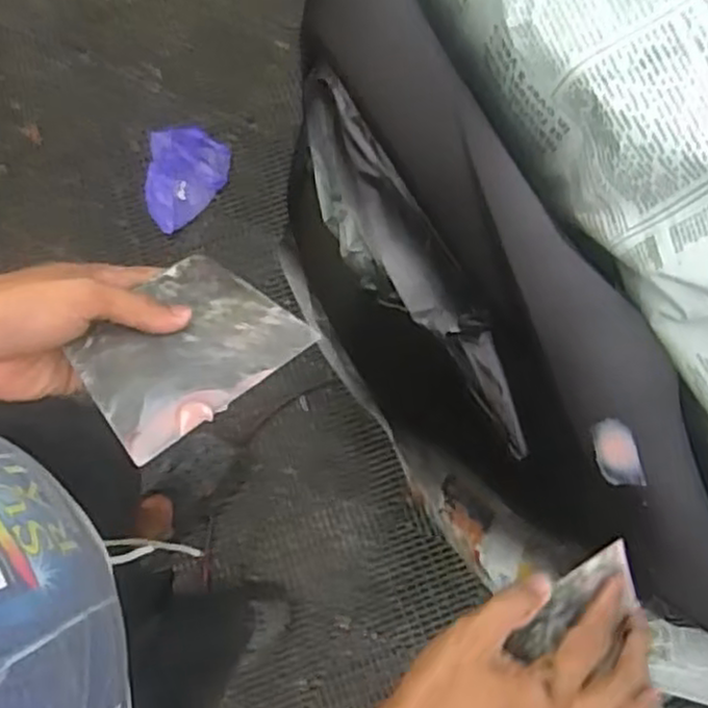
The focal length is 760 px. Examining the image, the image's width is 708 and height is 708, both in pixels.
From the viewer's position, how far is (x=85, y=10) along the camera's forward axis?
162.5 cm

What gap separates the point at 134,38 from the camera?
1614 mm

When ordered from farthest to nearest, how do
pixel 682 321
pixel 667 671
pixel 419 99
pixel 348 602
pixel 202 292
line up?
pixel 348 602 > pixel 667 671 > pixel 419 99 > pixel 202 292 > pixel 682 321

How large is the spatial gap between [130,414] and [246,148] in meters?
1.249

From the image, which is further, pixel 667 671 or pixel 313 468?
pixel 313 468

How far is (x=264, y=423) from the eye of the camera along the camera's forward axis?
1.440 metres

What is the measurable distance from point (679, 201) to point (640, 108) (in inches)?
2.12

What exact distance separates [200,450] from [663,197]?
1.066m

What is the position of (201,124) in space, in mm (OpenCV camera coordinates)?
(-314, -472, 1564)

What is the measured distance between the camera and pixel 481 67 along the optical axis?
52.0cm

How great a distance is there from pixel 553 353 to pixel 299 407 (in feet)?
2.716

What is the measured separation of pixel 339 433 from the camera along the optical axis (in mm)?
1437

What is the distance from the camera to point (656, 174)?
0.413 m

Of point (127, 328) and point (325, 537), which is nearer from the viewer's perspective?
point (127, 328)

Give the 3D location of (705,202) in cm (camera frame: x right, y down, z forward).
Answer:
(18.5, -8.0, 40.1)

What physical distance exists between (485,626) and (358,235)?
44.2 cm

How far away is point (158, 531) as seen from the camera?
130.8 cm

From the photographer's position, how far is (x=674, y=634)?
733 mm

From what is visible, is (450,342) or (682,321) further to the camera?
(450,342)

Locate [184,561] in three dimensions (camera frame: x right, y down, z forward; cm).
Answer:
(-30.9, 38.0, 138.7)

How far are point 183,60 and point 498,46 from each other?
127.7 cm

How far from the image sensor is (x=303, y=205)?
2.979ft

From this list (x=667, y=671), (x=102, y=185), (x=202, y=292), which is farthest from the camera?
(x=102, y=185)
